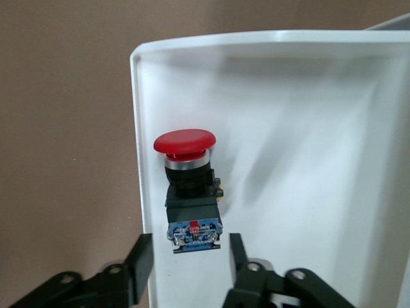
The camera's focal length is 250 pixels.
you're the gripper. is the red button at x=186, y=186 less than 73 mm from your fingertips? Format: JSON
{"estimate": true}
